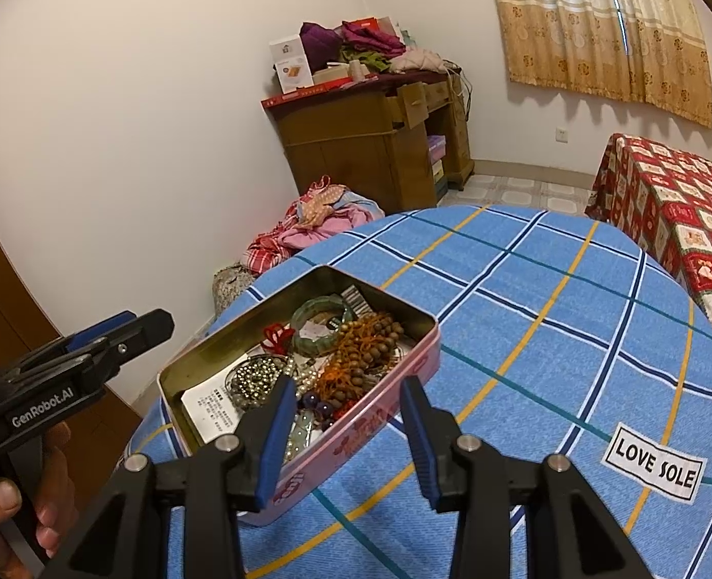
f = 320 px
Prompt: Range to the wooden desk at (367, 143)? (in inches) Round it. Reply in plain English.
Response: The distance between the lens and the wooden desk at (367, 143) is 45 in.

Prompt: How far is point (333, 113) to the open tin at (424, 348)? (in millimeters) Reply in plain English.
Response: The distance separating point (333, 113) and the open tin at (424, 348) is roughly 1181 mm.

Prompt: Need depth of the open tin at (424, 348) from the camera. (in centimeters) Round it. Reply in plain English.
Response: In this image, the depth of the open tin at (424, 348) is roughly 22 cm.

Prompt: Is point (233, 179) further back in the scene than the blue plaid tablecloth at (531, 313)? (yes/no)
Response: Yes

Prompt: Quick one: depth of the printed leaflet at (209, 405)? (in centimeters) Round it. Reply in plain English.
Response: The range from the camera to the printed leaflet at (209, 405) is 24 cm.

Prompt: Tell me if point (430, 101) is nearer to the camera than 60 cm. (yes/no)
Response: No

